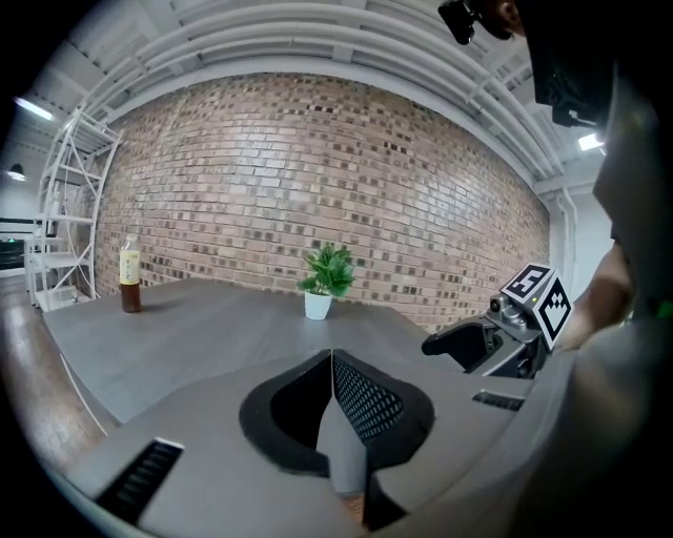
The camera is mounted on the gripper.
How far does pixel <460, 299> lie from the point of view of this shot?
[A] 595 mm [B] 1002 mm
[B] 1002 mm
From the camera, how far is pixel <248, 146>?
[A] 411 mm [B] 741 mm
[B] 741 mm
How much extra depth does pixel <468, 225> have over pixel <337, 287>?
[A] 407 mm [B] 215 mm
[A] 407 mm
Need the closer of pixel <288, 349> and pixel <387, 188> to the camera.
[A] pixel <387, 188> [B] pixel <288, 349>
[B] pixel <288, 349>
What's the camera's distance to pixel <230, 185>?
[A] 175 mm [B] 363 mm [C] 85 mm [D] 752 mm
[D] 752 mm
